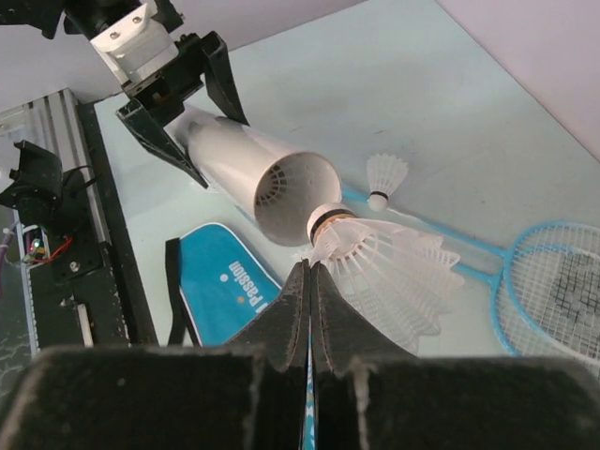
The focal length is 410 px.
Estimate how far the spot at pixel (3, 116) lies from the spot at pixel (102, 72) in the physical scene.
20.0 centimeters
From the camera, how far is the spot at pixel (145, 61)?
30.2 centimeters
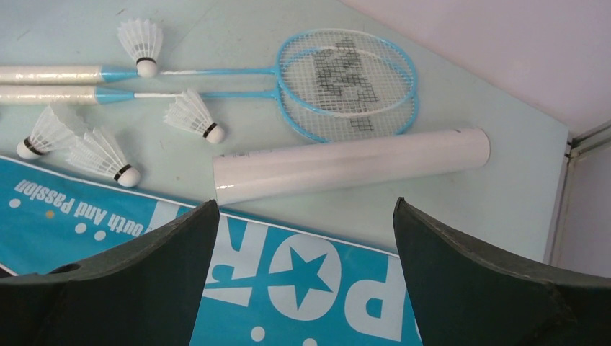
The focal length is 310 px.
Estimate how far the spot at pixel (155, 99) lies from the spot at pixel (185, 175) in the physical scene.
13.4 centimeters
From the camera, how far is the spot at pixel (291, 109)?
49.2 centimeters
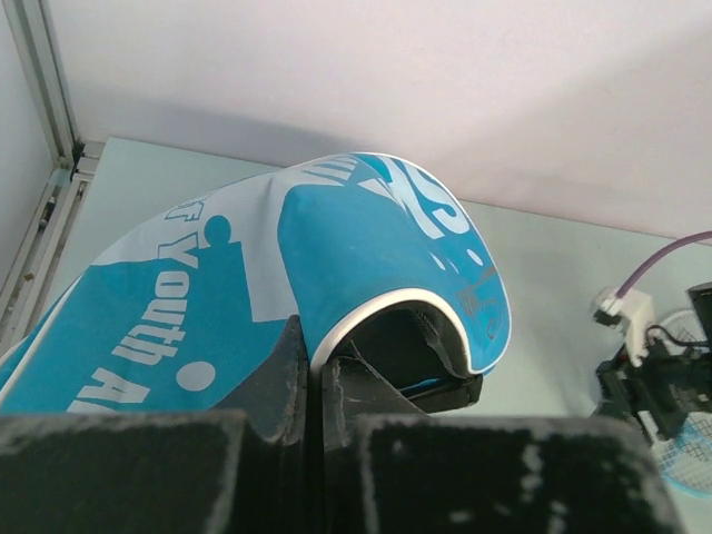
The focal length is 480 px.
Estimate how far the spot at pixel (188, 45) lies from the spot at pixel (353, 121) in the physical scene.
21.9 centimeters
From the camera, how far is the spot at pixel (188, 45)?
52.3 centimeters
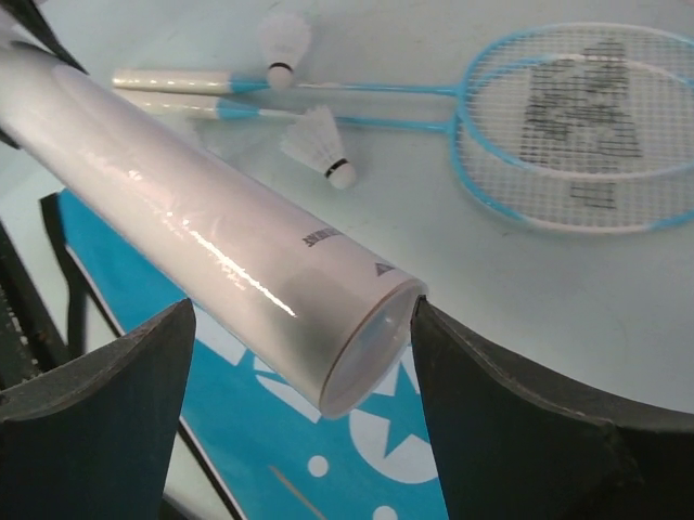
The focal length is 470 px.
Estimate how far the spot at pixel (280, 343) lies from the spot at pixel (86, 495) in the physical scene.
10.2 centimeters
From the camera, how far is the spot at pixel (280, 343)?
17.5 centimeters
